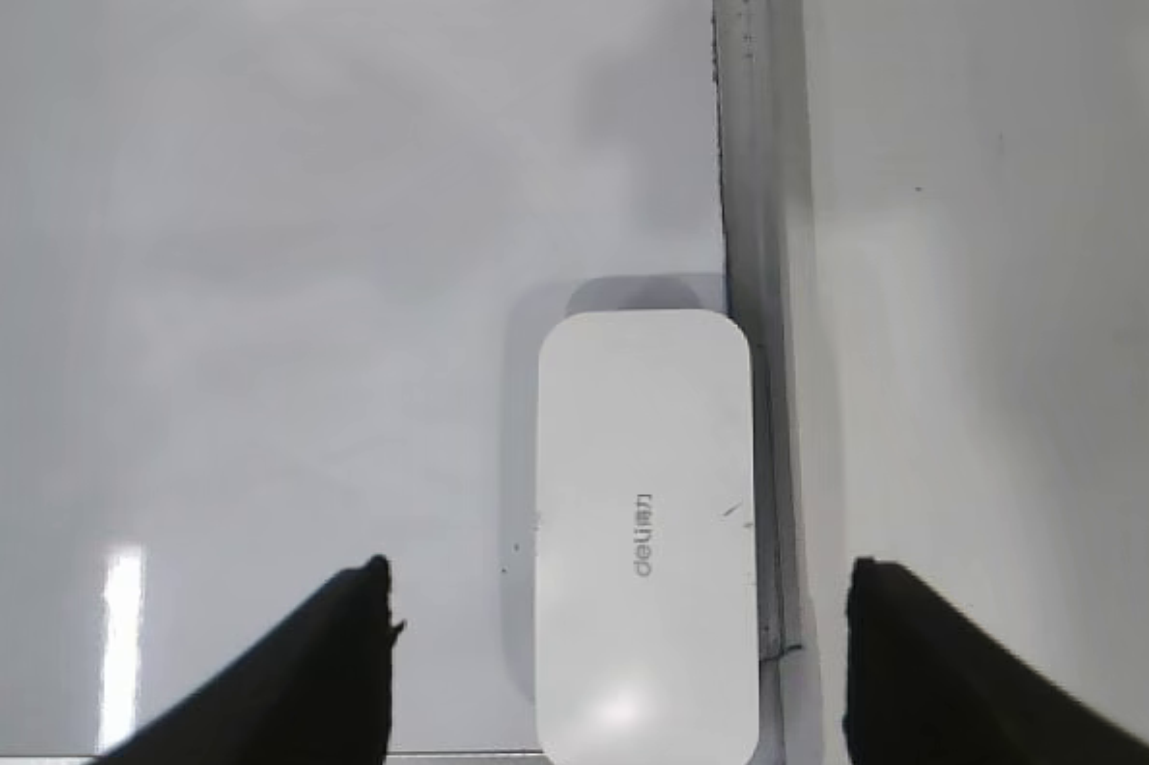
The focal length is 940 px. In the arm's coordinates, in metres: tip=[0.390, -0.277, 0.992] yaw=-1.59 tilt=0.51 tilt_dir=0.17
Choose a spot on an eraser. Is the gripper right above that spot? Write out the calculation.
Eraser: pixel (642, 547)
Spot straight below the gripper: (656, 555)
Error right in the picture ≈ -0.004 m
Error up in the picture ≈ 0.002 m
Picture right, in the arm's axes = (cos(yaw), sin(yaw)) = (cos(-1.59), sin(-1.59)) = (-0.019, -1.000)
Picture up, in the arm's axes = (-sin(yaw), cos(yaw)) = (1.000, -0.019)
Move = error right × picture right + error up × picture up = -0.004 × (-0.019, -1.000) + 0.002 × (1.000, -0.019) = (0.002, 0.004) m
Goal = tip + move = (0.390, -0.277) + (0.002, 0.004) = (0.392, -0.273) m
Distance to move = √(0.002² + 0.004²) = 0.004 m
Lined up (within 0.02 m)? 0.004 < 0.02, so yes
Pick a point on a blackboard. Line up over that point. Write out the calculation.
Blackboard: pixel (647, 425)
Spot straight below the gripper: (656, 555)
Error right in the picture ≈ -0.002 m
Error up in the picture ≈ 0.036 m
Picture right, in the arm's axes = (cos(yaw), sin(yaw)) = (cos(-1.59), sin(-1.59)) = (-0.019, -1.000)
Picture up, in the arm's axes = (-sin(yaw), cos(yaw)) = (1.000, -0.019)
Move = error right × picture right + error up × picture up = -0.002 × (-0.019, -1.000) + 0.036 × (1.000, -0.019) = (0.036, 0.001) m
Goal = tip + move = (0.390, -0.277) + (0.036, 0.001) = (0.426, -0.276) m
Distance to move = √(0.036² + 0.001²) = 0.036 m
Already lined up (within 0.02 m)? 0.036 ≥ 0.02, so no
